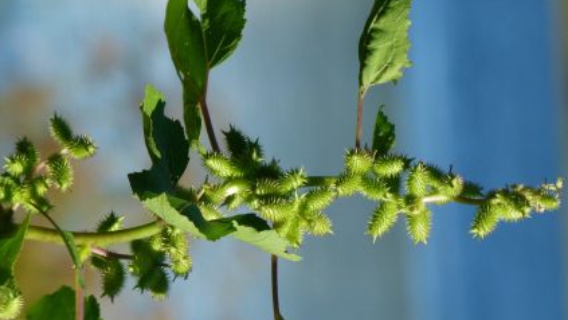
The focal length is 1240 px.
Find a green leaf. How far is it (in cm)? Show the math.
Pixel: (216, 226)
Edge pixels: (141, 201), (298, 256)
Size in the image = sqrt((298 - 141)**2 + (256 - 201)**2) = 166 px
Real size ~ 6.9 cm
Distance from the camera = focal length * real size / size in the image = 1240 * 6.9 / 166 = 51.5 cm
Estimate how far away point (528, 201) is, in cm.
56.0
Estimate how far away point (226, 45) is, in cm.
62.4
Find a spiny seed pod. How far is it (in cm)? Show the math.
Pixel: (222, 166)
Edge pixels: (203, 156), (243, 175)
Size in the image = sqrt((243 - 203)**2 + (175 - 156)**2) = 44 px
Real size ~ 2.0 cm
Distance from the camera = focal length * real size / size in the image = 1240 * 2.0 / 44 = 56.4 cm
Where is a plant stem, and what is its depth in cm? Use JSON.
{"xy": [275, 289], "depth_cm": 61.4}
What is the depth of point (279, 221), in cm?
55.9
